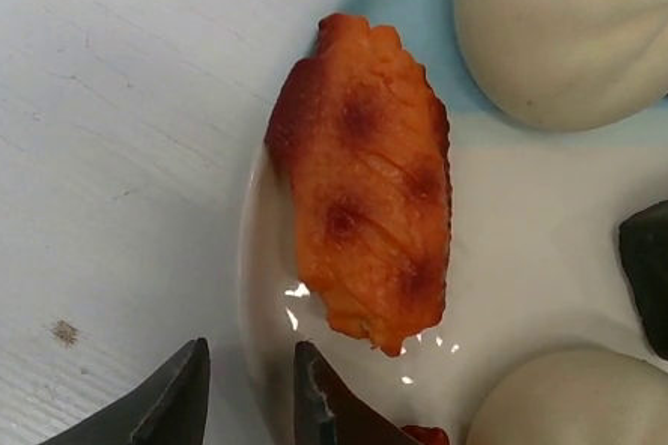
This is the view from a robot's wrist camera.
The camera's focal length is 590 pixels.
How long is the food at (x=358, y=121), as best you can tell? around 0.069 m
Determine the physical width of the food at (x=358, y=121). around 0.034 m
